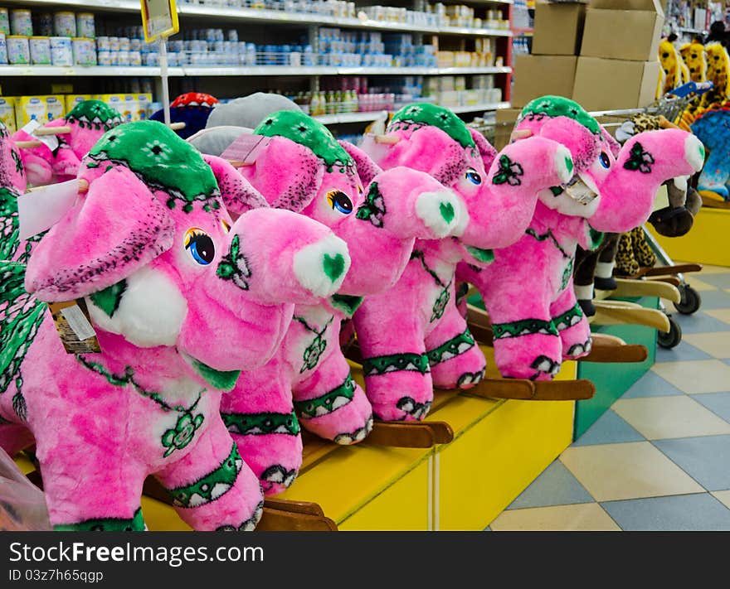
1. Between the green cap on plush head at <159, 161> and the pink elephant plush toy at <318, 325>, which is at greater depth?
The pink elephant plush toy.
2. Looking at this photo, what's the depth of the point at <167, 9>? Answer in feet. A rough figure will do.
Roughly 8 ft from the viewpoint.
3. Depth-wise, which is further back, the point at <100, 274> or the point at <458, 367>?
The farther one is the point at <458, 367>.
